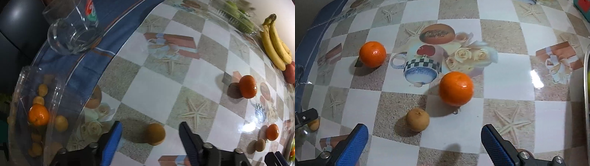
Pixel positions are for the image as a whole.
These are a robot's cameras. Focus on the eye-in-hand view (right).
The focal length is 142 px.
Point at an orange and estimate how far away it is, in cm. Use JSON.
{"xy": [456, 88], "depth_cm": 13.2}
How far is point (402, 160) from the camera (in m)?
0.148
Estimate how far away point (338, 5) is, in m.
0.390
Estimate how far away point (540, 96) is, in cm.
12.8
